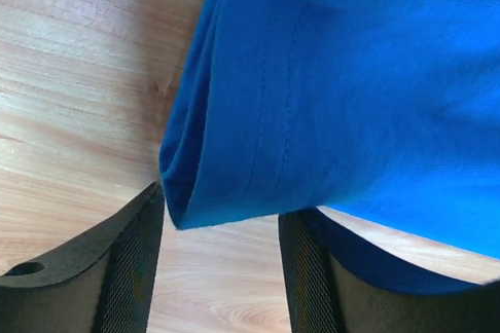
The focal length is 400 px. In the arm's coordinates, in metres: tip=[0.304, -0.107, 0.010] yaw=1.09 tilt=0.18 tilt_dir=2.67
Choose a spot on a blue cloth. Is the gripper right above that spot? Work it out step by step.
Blue cloth: pixel (363, 79)
Where the gripper would land: (220, 190)
Gap right in the image: about 0.039 m
Gap up in the image: about 0.054 m
Image right, in the arm's axes = (cos(yaw), sin(yaw)) = (cos(1.09), sin(1.09)) = (0.462, 0.887)
Image up, in the arm's axes = (-sin(yaw), cos(yaw)) = (-0.887, 0.462)
Move = gap right * image right + gap up * image up = 0.039 * (0.462, 0.887) + 0.054 * (-0.887, 0.462) = (-0.030, 0.060) m
Target = tip + move = (0.304, -0.107) + (-0.030, 0.060) = (0.274, -0.047) m
Distance to move = sqrt((-0.030)^2 + 0.060^2) = 0.067 m
Lined up (within 0.02 m)? 0.067 >= 0.02, so no
